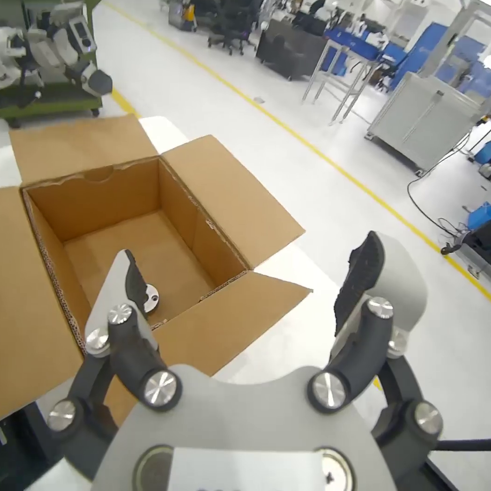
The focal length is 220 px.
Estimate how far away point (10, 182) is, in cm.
48.4
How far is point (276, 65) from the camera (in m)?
3.49
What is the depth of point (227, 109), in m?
2.32
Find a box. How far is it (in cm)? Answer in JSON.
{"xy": [104, 205], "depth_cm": 44.2}
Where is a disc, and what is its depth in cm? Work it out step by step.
Pixel: (152, 296)
Edge pixels: (150, 311), (153, 286)
Span in the image = sqrt((153 - 150)^2 + (311 - 286)^2) = 25 px
Actual span ≈ 4.7 cm
Distance = focal length * actual span / span in the image = 220 * 4.7 / 25 = 41.4 cm
